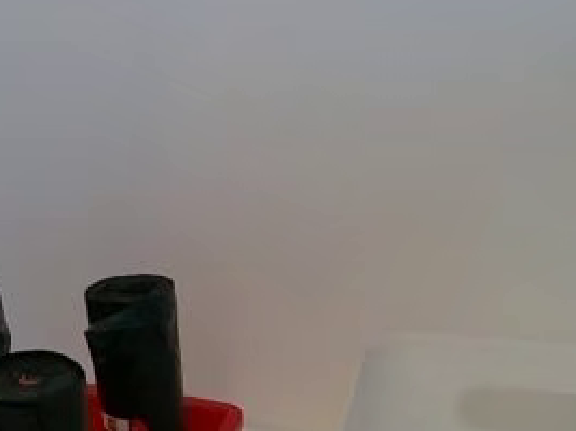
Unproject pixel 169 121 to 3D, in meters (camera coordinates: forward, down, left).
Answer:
(0.563, -0.061, 0.079)

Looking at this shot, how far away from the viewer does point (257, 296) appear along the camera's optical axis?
0.585m

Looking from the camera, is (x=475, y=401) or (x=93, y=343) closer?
(x=93, y=343)

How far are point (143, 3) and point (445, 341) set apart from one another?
281 mm

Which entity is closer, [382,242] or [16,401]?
[16,401]

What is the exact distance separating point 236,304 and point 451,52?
0.218 m

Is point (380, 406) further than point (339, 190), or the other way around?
point (339, 190)

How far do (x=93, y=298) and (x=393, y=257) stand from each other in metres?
0.212

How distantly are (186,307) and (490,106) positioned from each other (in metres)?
0.244

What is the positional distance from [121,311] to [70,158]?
19.8 cm

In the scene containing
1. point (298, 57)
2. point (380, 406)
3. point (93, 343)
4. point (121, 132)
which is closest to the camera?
point (93, 343)

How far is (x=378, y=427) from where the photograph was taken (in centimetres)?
49.6

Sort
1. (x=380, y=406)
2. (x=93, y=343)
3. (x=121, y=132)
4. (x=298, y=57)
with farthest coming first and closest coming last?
1. (x=121, y=132)
2. (x=298, y=57)
3. (x=380, y=406)
4. (x=93, y=343)

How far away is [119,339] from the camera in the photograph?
41.9cm

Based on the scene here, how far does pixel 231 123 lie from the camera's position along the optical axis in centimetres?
55.4

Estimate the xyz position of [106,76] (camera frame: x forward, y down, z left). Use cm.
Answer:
(56.3, -9.1, 12.0)

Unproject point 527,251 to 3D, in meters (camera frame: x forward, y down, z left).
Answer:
(0.536, 0.023, -0.147)

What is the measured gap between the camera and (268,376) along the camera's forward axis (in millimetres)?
602

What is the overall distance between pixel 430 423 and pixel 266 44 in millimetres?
252

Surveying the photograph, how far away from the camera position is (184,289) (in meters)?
0.596

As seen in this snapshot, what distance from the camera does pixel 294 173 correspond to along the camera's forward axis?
554mm

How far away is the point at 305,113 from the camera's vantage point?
1.779 ft

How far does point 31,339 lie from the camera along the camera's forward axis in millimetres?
636
